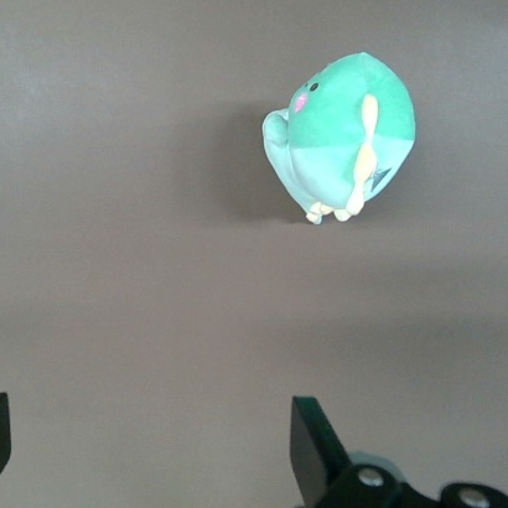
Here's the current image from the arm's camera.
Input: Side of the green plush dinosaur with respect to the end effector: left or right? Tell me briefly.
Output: From what I can see, right.
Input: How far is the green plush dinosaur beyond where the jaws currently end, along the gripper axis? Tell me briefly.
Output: Estimated 22.8 cm.
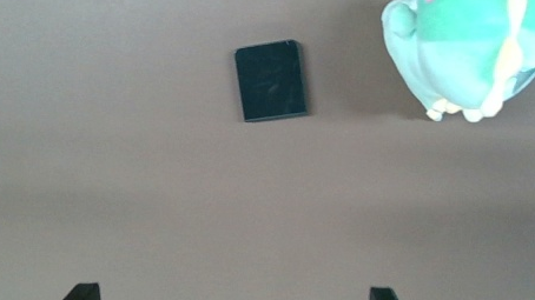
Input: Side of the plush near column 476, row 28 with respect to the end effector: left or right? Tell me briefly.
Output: From what I can see, right.
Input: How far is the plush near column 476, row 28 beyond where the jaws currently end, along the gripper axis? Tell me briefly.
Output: Estimated 17.0 cm.
